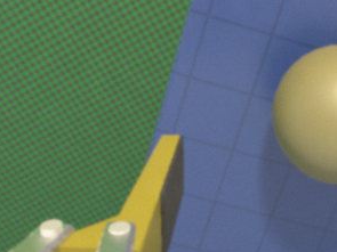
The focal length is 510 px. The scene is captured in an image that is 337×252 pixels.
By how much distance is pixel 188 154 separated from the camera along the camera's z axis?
0.289 meters

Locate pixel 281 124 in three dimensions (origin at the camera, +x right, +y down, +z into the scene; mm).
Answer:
(51, 0, 227)

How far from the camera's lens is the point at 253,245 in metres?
0.309

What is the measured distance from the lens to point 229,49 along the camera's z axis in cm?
26.3

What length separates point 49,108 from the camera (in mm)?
1016

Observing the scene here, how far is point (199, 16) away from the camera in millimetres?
258

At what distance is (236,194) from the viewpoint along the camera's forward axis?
29.6 centimetres

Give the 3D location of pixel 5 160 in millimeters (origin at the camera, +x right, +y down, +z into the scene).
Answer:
(-319, 66, 1069)

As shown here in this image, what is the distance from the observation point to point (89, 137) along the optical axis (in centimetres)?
103.2

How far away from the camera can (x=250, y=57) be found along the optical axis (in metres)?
0.264

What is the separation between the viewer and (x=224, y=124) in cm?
28.0
